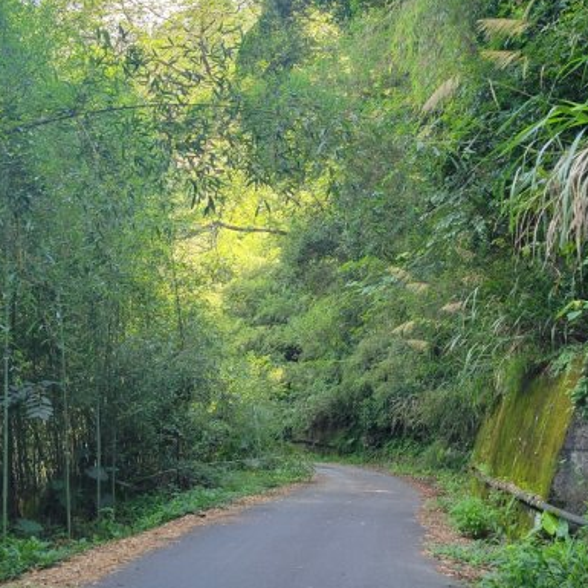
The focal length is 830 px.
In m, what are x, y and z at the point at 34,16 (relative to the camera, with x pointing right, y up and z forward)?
(-2.87, 3.06, 9.28)

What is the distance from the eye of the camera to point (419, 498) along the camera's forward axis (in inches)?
671

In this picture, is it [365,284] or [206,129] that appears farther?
[365,284]

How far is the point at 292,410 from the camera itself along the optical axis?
1052 inches

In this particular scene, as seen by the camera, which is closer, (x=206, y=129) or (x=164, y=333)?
(x=206, y=129)

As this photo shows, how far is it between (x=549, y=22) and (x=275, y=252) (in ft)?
64.4

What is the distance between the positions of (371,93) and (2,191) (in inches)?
395

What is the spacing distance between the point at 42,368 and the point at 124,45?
6.97 m

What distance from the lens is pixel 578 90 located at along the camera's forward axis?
960cm

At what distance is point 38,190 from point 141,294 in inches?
306

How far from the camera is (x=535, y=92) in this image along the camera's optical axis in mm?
9915

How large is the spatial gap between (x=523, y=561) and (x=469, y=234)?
5.10 meters

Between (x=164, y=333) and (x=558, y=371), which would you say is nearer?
(x=558, y=371)

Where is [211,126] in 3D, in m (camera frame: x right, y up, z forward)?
(-0.64, 1.30, 6.50)

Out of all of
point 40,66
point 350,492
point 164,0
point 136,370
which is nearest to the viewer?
point 40,66

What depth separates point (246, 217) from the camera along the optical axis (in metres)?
23.3

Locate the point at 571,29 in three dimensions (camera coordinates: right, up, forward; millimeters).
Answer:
(2895, 2749, 8828)

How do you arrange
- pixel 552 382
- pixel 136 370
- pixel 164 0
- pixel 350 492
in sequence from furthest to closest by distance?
pixel 164 0 → pixel 350 492 → pixel 136 370 → pixel 552 382

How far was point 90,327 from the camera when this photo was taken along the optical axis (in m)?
12.7

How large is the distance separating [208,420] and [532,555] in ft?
39.4

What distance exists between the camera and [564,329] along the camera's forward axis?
33.2 feet

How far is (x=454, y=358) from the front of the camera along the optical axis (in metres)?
16.3

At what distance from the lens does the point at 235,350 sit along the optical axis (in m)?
23.3
